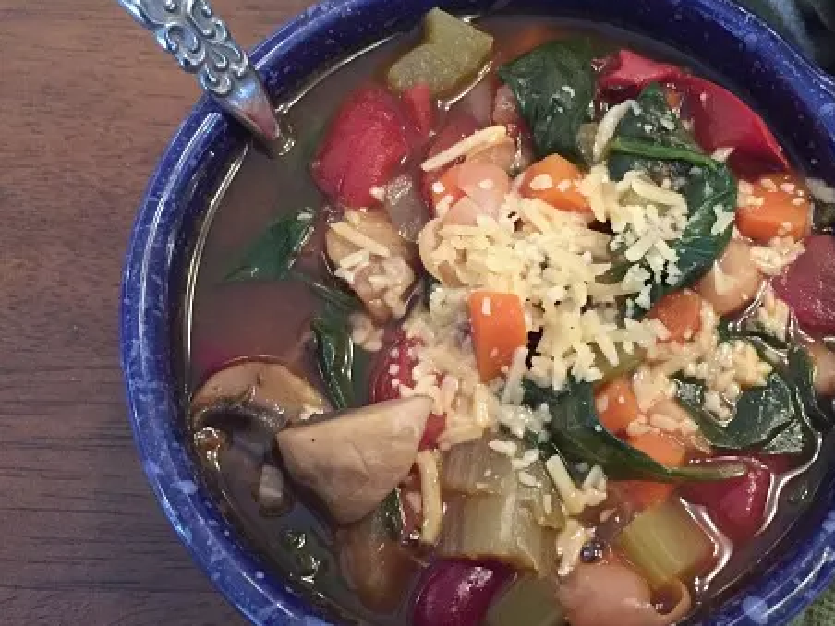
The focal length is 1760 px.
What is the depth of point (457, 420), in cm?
27.3
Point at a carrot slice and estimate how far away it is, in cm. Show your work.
Location: (496, 331)
Edge pixels: (494, 377), (497, 292)
Span in the image = √((497 - 494)² + (377 - 292)²) = 85 px
True span ≈ 1.3 cm
Distance = focal length × true span / span in the image = 1760 × 1.3 / 85 = 26.9 cm
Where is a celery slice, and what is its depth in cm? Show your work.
Location: (442, 56)
Edge pixels: (388, 85), (486, 34)
Span in the image = √((486 - 388)² + (85 - 34)²) = 110 px
True span ≈ 1.9 cm
Distance = focal length × true span / span in the image = 1760 × 1.9 / 110 = 30.4 cm
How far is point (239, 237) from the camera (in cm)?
29.1
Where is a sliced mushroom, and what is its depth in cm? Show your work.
Location: (355, 453)
Edge pixels: (296, 481), (429, 414)
Span in the image = √((429 - 296)² + (481 - 414)²) = 149 px
True span ≈ 2.3 cm
Distance = focal length × true span / span in the image = 1760 × 2.3 / 149 = 27.2 cm
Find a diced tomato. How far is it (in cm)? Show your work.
Location: (363, 146)
Edge pixels: (335, 200), (390, 93)
Span in the image = √((390 - 335)² + (200 - 93)²) = 120 px
True span ≈ 2.0 cm
Distance = focal length × true span / span in the image = 1760 × 2.0 / 120 = 29.3 cm
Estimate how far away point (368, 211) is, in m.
0.29
